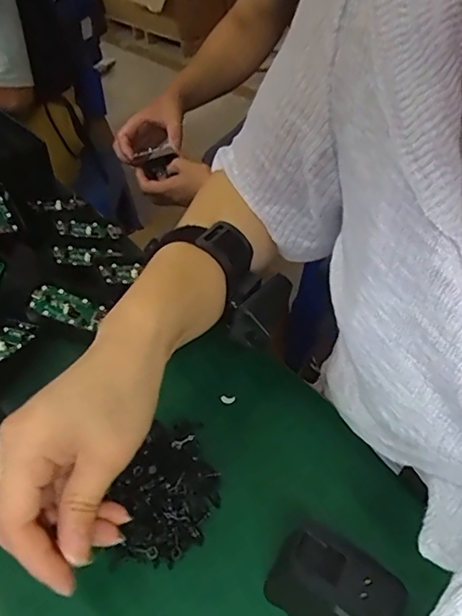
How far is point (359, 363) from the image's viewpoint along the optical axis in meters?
0.23

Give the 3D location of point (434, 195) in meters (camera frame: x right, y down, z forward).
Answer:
(0.073, -0.040, 0.182)

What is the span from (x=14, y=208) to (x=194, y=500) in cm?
33.2

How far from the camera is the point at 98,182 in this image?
116.3 centimetres

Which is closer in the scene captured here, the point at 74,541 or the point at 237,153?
the point at 74,541

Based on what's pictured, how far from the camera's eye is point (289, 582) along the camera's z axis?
0.26m

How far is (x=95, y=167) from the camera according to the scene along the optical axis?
1.16 metres

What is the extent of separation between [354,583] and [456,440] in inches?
4.30

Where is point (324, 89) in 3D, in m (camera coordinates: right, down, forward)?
(0.046, -0.108, 0.251)

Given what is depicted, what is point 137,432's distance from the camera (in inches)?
9.75

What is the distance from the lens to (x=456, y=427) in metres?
0.19

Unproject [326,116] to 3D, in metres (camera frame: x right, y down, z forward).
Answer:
(0.048, -0.096, 0.254)

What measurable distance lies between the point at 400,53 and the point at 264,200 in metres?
0.16

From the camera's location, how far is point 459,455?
0.19m

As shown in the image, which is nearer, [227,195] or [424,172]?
[424,172]

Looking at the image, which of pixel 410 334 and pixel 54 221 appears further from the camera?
pixel 54 221

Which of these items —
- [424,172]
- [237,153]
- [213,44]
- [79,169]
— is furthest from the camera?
[79,169]

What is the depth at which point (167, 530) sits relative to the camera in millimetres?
292

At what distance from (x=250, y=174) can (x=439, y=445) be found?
21.1cm

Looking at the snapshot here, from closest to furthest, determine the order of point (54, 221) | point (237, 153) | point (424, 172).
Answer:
point (424, 172), point (237, 153), point (54, 221)

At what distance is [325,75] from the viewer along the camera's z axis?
24.7 centimetres

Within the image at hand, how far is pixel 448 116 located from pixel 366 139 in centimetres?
4.5

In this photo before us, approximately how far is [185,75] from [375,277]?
2.252ft
